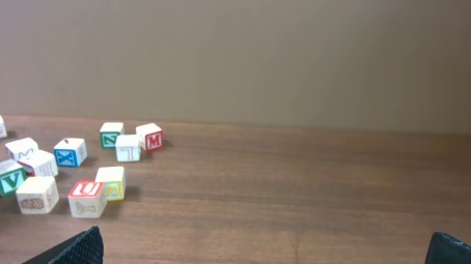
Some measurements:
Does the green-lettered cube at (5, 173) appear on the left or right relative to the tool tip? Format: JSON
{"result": "left"}

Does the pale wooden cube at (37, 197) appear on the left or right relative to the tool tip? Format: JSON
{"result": "left"}

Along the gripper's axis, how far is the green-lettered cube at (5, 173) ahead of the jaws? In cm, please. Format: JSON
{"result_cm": 26.3}

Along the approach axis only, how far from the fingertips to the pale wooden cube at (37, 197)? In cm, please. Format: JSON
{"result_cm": 22.9}

